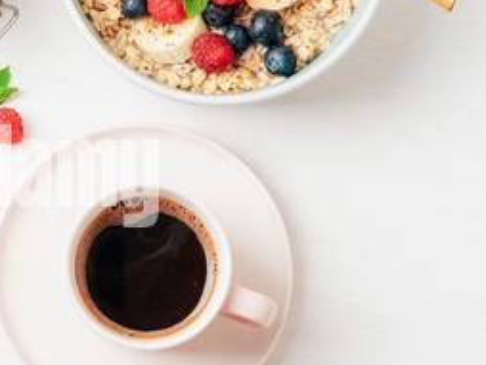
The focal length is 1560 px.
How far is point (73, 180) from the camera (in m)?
0.782
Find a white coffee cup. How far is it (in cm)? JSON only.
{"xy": [215, 281], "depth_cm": 73.6}
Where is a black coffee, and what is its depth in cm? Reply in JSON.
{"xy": [146, 268], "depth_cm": 75.3}
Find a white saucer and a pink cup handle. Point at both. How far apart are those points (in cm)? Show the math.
White saucer: pixel (115, 364), depth ≈ 77.6 cm
Pink cup handle: pixel (251, 308), depth ≈ 70.0 cm
Gap across the image ≈ 6.7 cm
Depth gap = 77.6 - 70.0 = 7.6 cm
Total distance = √(gap across the image² + depth gap²) = √(6.7² + 7.6²) = 10.1 cm
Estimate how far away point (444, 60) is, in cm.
80.1
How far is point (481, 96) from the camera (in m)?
0.801
